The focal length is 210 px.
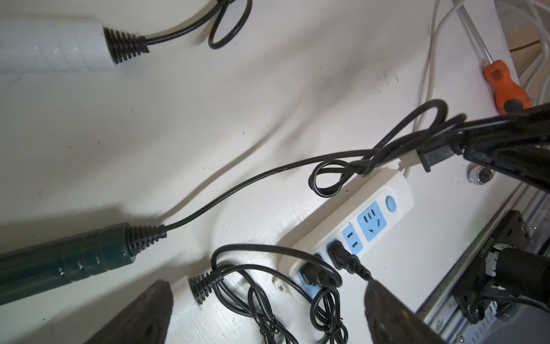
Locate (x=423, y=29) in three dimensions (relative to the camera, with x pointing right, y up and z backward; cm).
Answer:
(21.6, 19.5, -31.0)

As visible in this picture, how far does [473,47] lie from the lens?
349 millimetres

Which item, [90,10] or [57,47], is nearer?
[57,47]

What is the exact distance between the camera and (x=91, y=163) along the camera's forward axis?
17.2cm

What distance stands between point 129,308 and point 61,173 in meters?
0.16

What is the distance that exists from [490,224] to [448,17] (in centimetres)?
32.9

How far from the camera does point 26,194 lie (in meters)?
0.16

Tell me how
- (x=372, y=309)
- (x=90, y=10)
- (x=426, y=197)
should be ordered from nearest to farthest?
(x=372, y=309), (x=90, y=10), (x=426, y=197)

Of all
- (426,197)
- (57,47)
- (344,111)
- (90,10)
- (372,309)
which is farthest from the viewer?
(426,197)

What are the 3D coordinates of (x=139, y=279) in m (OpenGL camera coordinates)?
(-0.128, -0.094, -0.186)

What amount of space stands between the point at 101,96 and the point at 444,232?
1.548 ft

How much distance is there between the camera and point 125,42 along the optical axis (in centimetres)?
16.5

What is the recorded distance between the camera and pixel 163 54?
7.52 inches

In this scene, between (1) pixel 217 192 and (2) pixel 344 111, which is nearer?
(1) pixel 217 192

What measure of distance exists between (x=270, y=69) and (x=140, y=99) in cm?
13.4

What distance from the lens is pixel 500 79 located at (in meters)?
0.34

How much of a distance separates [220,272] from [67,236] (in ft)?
0.44

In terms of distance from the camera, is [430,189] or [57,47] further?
[430,189]

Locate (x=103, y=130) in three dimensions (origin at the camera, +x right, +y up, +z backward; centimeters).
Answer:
(-15.1, 3.4, -17.5)

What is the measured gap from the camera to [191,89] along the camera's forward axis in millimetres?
199

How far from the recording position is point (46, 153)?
0.531 ft

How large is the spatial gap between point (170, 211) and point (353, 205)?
0.20 m

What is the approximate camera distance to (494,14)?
369 millimetres
